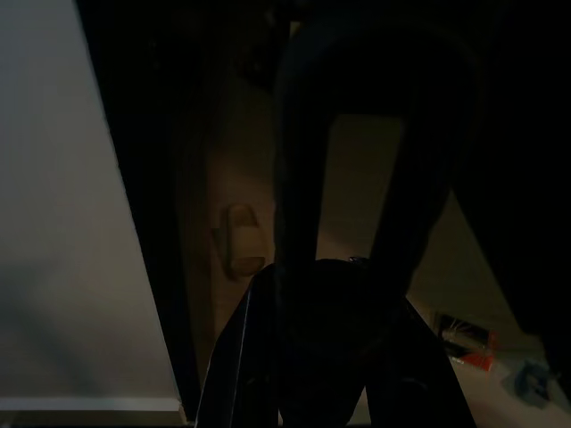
more distant of the surface at 27,145 / the surface at 251,216: the surface at 251,216
nearer to lens (the surface at 123,265 / the surface at 232,277): the surface at 123,265
camera depth of the surface at 247,214: 36.7 inches
camera-to-surface at 42,302 distance: 13.8 inches
depth reading for the surface at 437,317: 33.0 inches
direct distance the surface at 251,216–the surface at 232,277: 7.0 inches
